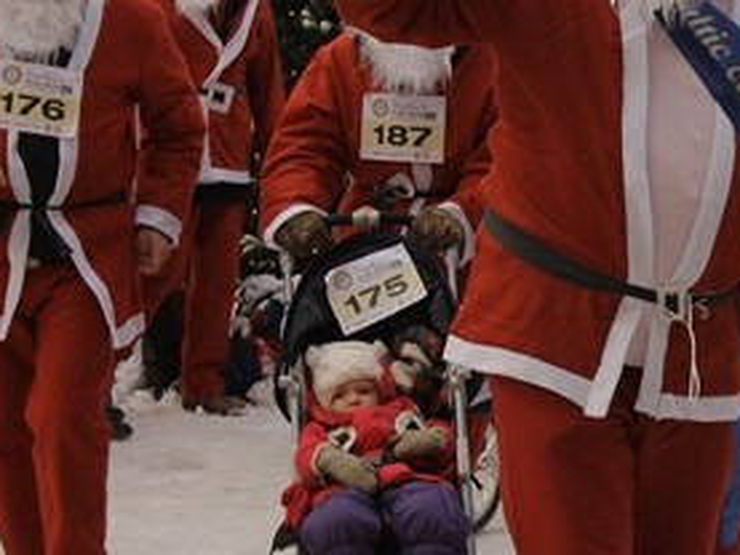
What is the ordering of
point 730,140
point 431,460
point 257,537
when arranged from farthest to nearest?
point 257,537
point 431,460
point 730,140

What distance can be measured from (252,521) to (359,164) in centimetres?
210

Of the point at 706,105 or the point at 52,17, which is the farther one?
the point at 52,17

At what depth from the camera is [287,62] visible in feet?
41.1

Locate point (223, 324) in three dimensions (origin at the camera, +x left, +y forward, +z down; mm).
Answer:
(654, 11490, 210)

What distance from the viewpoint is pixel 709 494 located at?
4798 mm

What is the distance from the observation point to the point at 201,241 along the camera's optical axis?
11.4 metres

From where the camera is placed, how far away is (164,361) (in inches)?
470

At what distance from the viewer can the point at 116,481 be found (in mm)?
9864

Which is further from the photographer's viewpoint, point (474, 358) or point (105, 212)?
point (105, 212)

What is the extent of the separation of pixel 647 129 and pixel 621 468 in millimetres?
632

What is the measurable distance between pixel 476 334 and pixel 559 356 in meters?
0.19

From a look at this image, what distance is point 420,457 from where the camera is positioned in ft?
21.1

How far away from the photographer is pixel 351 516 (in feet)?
20.5

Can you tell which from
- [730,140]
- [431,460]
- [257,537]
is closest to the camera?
[730,140]

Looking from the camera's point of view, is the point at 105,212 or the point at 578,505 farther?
the point at 105,212

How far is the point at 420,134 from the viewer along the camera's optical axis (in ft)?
24.1

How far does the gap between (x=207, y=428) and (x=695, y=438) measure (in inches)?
255

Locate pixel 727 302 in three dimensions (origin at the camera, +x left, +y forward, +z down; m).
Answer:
(-0.67, 4.77, 0.05)

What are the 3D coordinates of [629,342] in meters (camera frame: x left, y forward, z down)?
(-0.47, 4.64, 0.12)

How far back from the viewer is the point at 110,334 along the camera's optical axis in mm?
7190

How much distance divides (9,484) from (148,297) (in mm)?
1609

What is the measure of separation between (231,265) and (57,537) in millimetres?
4452
